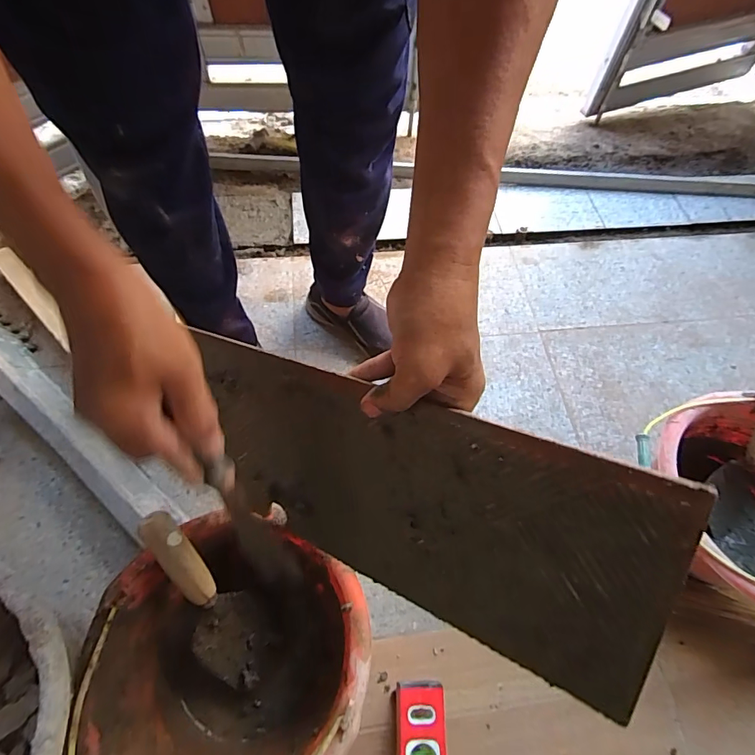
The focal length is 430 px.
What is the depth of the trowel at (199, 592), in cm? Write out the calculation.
Opposite edges: (166, 512), (251, 689)
Physical span ~ 22.7 cm
Apparent span = sqrt((251 - 166)**2 + (689 - 512)**2) = 196 px
Distance = focal length * physical span / apparent span = 430 * 22.7 / 196 = 49.8 cm
